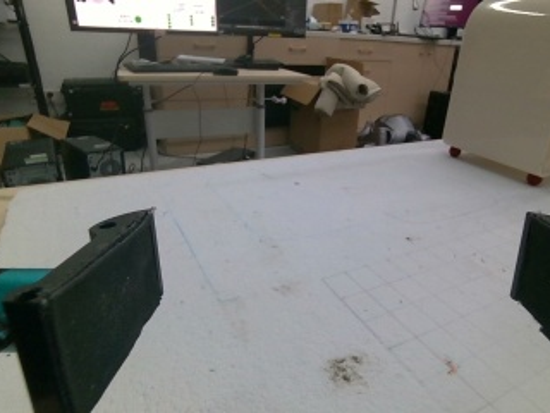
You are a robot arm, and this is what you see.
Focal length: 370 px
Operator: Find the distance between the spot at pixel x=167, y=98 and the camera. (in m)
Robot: Somewhere near 1.844 meters.
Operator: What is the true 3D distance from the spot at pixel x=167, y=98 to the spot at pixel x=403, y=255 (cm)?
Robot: roughly 175.9 centimeters
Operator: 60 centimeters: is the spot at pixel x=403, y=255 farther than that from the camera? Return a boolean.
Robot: False
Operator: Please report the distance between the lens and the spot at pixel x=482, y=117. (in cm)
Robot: The depth is 48.5 centimeters.
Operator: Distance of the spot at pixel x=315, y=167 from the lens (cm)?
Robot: It's roughly 51.3 centimeters from the lens.
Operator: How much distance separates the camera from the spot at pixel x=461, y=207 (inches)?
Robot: Estimated at 15.5 inches.
